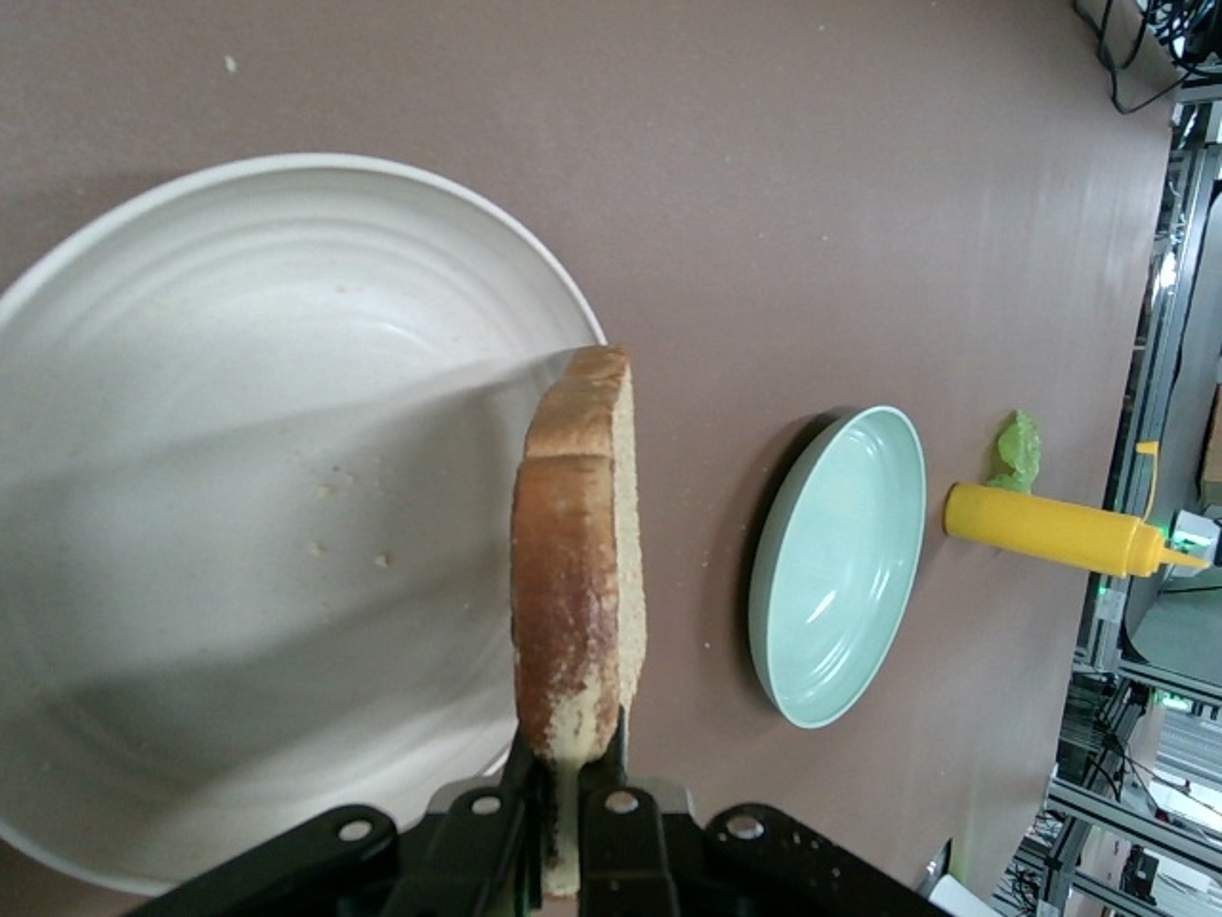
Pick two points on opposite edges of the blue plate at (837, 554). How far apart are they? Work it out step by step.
True size ≈ 19.8 cm
Opposite edges: (796, 723), (874, 408)
Size in the image = √((874 − 796)² + (723 − 408)²) = 325 px
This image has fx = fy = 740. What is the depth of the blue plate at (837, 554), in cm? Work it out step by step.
Distance from the camera = focal length × true size ÷ size in the image = 740 × 19.8 ÷ 325 = 45.1 cm
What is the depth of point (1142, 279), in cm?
119.2
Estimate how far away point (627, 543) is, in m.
0.172
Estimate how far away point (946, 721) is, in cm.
78.4
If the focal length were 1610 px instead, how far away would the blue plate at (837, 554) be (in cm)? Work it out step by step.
Distance from the camera = focal length × true size ÷ size in the image = 1610 × 19.8 ÷ 325 = 98.1 cm
